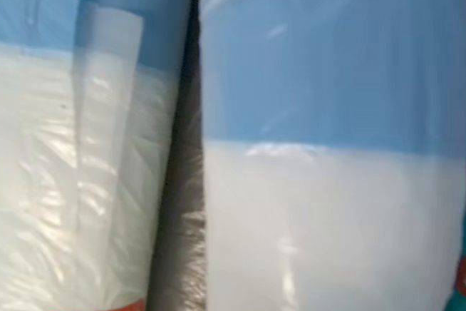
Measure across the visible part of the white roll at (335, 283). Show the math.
True span ≈ 3.9 cm
Edges: (206, 283), (452, 283)
Span in the image = 452 - 206 = 246 px
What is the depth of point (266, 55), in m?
0.070
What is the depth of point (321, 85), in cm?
6.7
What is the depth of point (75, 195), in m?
0.097
